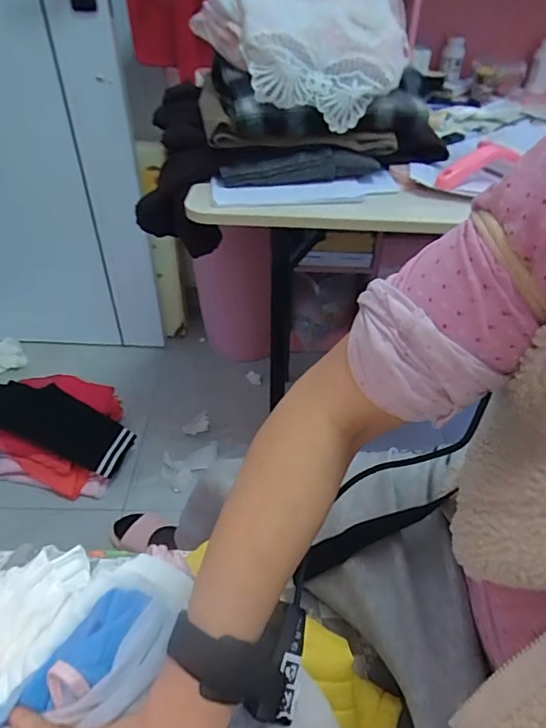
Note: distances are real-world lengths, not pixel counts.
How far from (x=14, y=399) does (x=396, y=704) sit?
1072 millimetres

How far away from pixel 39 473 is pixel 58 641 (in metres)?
0.93

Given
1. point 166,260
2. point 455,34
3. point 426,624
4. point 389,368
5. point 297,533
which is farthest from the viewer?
point 166,260

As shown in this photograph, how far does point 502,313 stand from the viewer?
249 mm

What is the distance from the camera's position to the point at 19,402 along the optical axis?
1.21m

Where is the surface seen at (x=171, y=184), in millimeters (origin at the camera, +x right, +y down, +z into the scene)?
(-152, -270, 754)

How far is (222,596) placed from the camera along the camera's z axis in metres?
0.30

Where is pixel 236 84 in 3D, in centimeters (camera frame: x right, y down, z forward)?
(-5.0, -37.9, 67.4)

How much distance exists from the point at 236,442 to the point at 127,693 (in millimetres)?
981

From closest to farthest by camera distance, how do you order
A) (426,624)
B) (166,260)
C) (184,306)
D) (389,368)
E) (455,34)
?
(389,368) < (426,624) < (455,34) < (166,260) < (184,306)

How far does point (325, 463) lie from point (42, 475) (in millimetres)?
1062

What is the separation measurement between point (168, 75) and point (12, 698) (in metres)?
1.20

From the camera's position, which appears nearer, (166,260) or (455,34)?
(455,34)

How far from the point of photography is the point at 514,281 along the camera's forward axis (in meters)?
0.24

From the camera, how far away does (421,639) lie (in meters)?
0.42

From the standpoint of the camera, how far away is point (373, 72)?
0.64 metres

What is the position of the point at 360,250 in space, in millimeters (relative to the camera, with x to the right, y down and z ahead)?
(237, -305, 1339)

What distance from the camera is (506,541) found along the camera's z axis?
27.3cm

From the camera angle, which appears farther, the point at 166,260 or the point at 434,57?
the point at 166,260

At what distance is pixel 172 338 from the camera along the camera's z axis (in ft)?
5.33

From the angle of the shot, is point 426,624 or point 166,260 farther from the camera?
point 166,260

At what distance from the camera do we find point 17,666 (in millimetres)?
359

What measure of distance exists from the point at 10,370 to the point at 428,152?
4.346 ft
